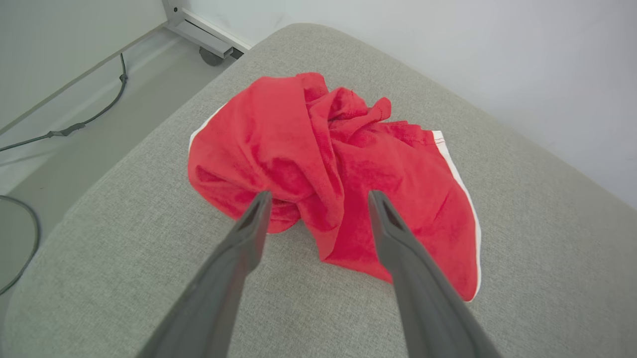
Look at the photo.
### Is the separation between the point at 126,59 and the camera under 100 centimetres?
Yes.

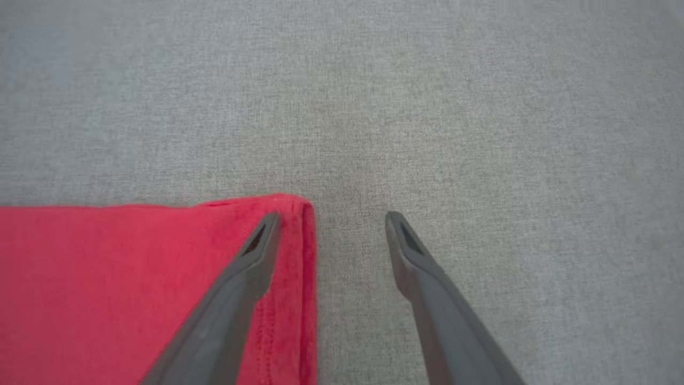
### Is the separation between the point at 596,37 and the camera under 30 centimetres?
Yes.

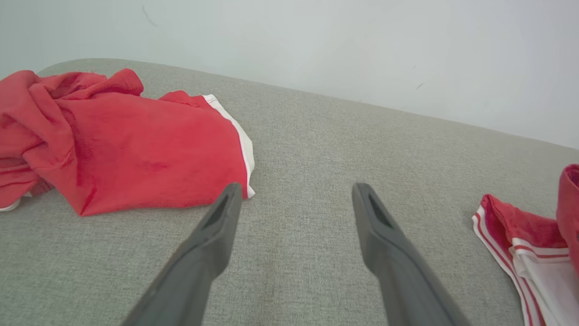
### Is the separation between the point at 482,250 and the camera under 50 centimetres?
Yes.

